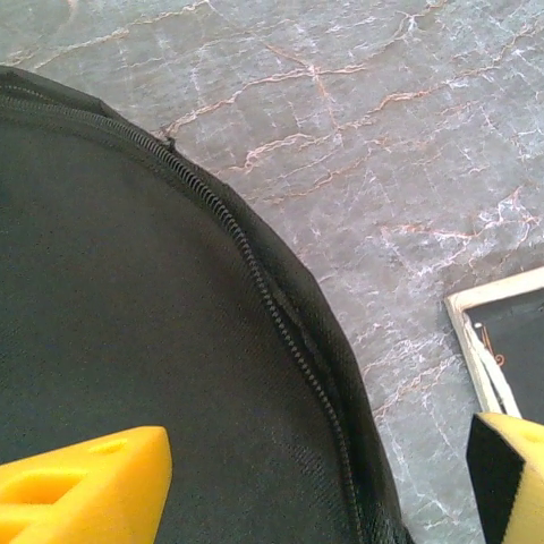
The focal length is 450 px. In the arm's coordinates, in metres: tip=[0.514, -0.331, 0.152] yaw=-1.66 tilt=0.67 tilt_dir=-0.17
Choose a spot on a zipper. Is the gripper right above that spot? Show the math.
Zipper: pixel (1, 95)
Where the gripper would land: (306, 400)
Error right in the image: about -0.113 m
Error up in the image: about 0.115 m
Image right, in the arm's axes = (cos(yaw), sin(yaw)) = (cos(-1.66), sin(-1.66)) = (-0.089, -0.996)
Image up, in the arm's axes = (-sin(yaw), cos(yaw)) = (0.996, -0.089)
Move = error right * image right + error up * image up = -0.113 * (-0.089, -0.996) + 0.115 * (0.996, -0.089) = (0.125, 0.102) m
Goal = tip + move = (0.514, -0.331) + (0.125, 0.102) = (0.639, -0.229) m
Length of the move = sqrt(0.125^2 + 0.102^2) = 0.161 m
Lined up (within 0.02 m)? 0.161 >= 0.02, so no
